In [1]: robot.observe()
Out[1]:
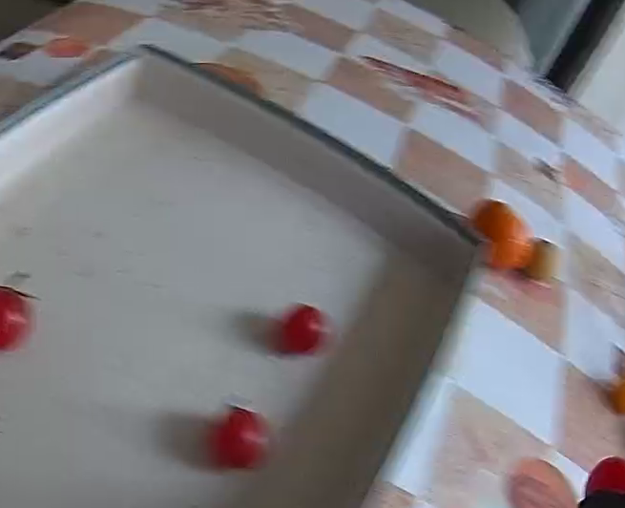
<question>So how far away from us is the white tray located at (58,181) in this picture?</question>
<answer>Depth: 26.2 cm.</answer>
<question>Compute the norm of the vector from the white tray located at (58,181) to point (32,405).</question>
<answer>About 12.1 cm, straight-line.</answer>
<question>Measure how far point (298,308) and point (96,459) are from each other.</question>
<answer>9.8 cm or so.</answer>
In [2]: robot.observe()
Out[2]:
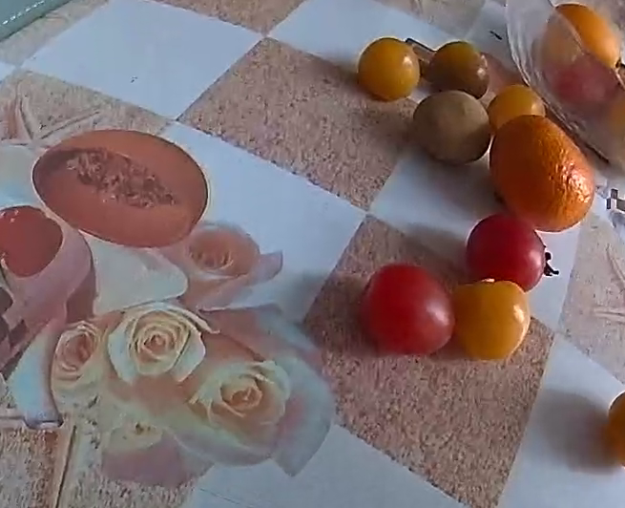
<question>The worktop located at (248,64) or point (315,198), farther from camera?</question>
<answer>That's the worktop located at (248,64).</answer>
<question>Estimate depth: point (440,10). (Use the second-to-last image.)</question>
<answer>Its depth is about 79.2 cm.</answer>
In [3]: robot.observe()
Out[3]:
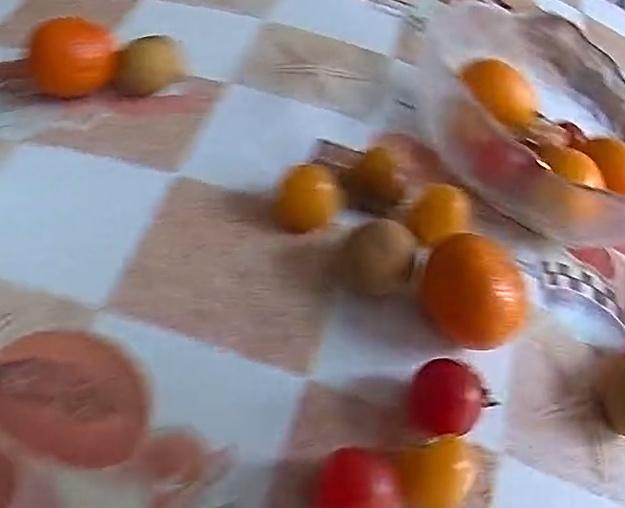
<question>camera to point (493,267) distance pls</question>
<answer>Around 17.4 cm.</answer>
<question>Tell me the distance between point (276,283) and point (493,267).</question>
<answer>Roughly 6.9 cm.</answer>
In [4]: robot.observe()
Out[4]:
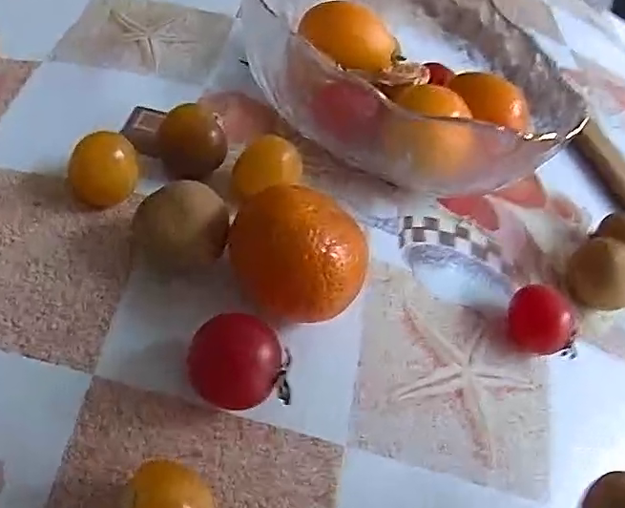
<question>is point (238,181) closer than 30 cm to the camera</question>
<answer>yes</answer>
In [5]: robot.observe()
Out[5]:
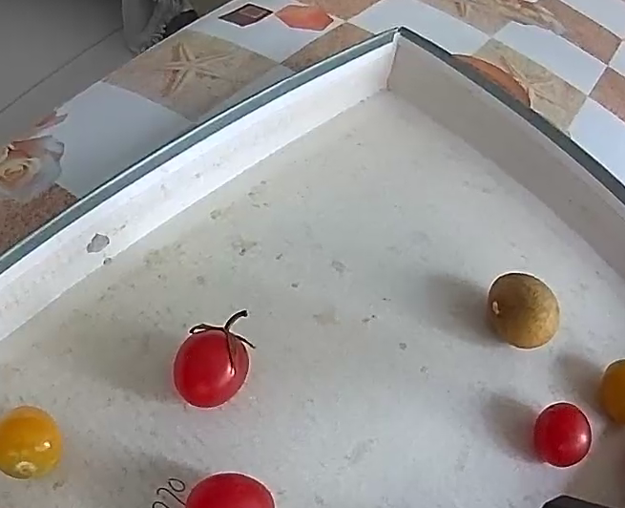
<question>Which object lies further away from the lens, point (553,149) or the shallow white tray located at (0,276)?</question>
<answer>It would be point (553,149).</answer>
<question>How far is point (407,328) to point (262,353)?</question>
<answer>I get 5.2 cm.</answer>
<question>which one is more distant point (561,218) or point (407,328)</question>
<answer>Point (561,218), I'd say.</answer>
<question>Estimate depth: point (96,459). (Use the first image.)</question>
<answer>I'd estimate 17.9 cm.</answer>
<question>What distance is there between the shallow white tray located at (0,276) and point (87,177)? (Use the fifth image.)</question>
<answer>About 7.7 cm apart.</answer>
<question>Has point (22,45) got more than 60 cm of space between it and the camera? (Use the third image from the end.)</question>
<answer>no</answer>
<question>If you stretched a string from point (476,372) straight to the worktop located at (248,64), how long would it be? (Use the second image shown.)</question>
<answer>Around 12.9 cm, point to point.</answer>
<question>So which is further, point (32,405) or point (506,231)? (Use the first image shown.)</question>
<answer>Point (506,231), by depth.</answer>
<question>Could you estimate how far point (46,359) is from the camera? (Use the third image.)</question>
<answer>Point (46,359) sits about 15.8 cm away.</answer>
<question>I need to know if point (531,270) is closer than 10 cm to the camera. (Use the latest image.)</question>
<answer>no</answer>
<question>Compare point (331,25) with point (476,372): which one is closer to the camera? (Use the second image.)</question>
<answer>It looks like point (476,372) is nearer.</answer>
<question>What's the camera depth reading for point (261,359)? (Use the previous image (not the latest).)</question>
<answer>13.0 cm, roughly.</answer>
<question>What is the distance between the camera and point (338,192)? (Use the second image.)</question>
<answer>About 17.7 cm.</answer>
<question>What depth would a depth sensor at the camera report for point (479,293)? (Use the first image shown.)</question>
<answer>About 31.6 cm.</answer>
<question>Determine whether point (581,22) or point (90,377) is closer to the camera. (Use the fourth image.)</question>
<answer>Point (90,377) is closer to the camera.</answer>
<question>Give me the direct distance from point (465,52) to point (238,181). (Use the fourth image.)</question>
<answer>It comes to 14.2 cm.</answer>
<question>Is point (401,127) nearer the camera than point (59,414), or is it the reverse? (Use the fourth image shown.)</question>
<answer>Point (59,414), I think.</answer>
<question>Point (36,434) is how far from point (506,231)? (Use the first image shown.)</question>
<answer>About 25.6 cm apart.</answer>
